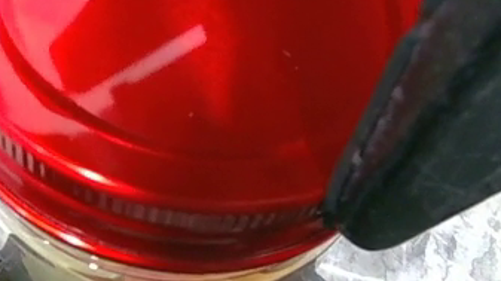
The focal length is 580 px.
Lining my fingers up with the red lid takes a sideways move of 0.005m to the right.
